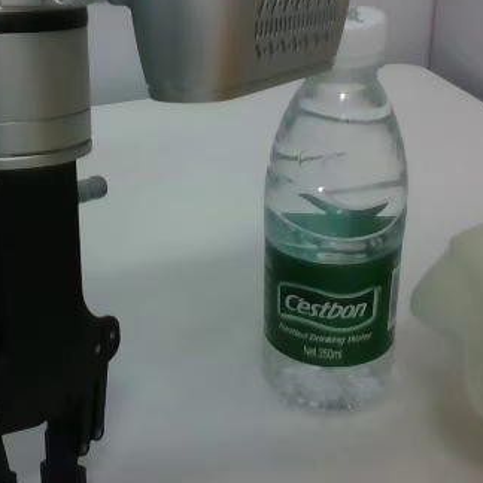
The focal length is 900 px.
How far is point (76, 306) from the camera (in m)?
0.32
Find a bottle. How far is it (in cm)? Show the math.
Position in the image: (337, 178)
Opposite edges: (265, 207), (405, 209)
Size in the image = sqrt((405 - 265)**2 + (209 - 207)**2) = 140 px
True size ~ 5.7 cm
Distance from the camera = focal length * true size / size in the image = 900 * 5.7 / 140 = 36.6 cm
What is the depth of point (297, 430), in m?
0.41
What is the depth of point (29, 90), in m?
0.27
